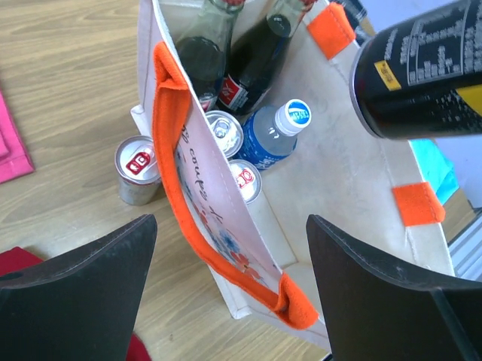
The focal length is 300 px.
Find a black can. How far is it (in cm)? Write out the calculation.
Position in the image: (422, 67)
Edge pixels: (415, 16), (415, 138)
Size in pixels = 138 - 16 = 122 px
Actual size ~ 5.0 cm
Distance = focal length * actual size / size in pixels = 300 * 5.0 / 122 = 12.3 cm
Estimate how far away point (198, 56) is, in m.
0.254
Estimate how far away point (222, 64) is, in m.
0.274
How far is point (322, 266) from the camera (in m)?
0.122
